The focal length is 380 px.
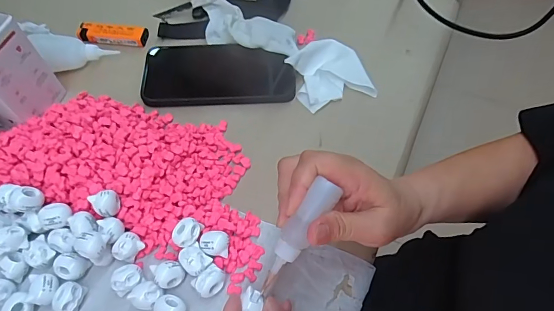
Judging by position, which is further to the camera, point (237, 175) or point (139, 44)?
point (139, 44)

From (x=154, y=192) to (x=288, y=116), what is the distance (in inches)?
6.24

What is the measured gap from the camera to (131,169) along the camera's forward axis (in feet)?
1.09

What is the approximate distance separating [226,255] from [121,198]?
0.10 m

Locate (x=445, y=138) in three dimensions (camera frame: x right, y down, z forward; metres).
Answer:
(0.613, -0.056, 1.414)

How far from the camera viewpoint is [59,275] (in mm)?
306

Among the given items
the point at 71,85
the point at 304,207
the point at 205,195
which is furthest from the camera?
the point at 71,85

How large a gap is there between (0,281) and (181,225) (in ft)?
0.51

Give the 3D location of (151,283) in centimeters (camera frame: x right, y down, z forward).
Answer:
(-10.1, 10.3, 29.6)

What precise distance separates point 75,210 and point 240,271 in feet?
0.51

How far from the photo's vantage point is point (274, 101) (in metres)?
0.41

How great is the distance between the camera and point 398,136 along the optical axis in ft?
1.26

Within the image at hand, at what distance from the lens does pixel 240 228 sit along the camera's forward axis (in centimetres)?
32.6

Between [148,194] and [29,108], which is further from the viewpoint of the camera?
[29,108]

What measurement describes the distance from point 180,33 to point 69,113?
0.544ft

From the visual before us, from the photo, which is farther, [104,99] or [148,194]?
[104,99]

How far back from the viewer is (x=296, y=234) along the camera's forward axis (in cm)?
25.6

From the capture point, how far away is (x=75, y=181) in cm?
33.2

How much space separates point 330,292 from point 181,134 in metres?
0.20

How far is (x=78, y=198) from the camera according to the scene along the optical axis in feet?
1.08

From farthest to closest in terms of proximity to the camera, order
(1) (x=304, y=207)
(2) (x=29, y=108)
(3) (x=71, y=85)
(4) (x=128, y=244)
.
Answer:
(3) (x=71, y=85), (2) (x=29, y=108), (4) (x=128, y=244), (1) (x=304, y=207)

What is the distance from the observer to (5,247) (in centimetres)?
30.6

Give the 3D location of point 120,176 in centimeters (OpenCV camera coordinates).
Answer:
(-13.7, 1.9, 33.0)
